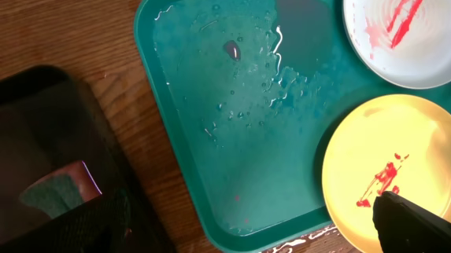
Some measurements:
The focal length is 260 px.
how far do I still have to push forward to be even with the sponge at <55, 194>
Roughly is fine. -> approx. 11 centimetres
is the sponge at <55, 194> more right than the gripper fingers
Return a boolean. -> false
